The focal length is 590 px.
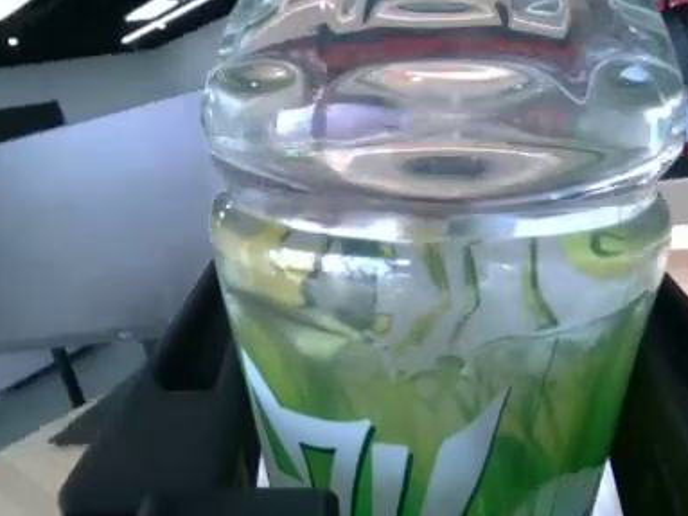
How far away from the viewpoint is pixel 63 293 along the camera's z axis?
81.2cm

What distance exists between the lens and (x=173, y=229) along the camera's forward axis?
732mm

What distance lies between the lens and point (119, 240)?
0.765m

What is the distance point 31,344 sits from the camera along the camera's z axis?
844 mm

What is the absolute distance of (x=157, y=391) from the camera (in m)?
0.086

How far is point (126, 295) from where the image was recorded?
2.532 ft

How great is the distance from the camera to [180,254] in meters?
0.731

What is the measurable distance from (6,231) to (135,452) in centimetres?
87.3

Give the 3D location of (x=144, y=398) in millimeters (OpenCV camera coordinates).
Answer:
(-27, 19, 85)

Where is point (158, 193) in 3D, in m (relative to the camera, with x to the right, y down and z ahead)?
(-0.222, -0.079, 0.733)

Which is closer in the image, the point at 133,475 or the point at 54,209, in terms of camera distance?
the point at 133,475

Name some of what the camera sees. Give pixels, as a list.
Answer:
- bottle (441,272)

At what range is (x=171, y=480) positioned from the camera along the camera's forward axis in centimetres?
7.3

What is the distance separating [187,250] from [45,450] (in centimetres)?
32.7

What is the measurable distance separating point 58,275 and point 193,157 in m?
0.269

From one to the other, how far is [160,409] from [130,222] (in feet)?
2.344
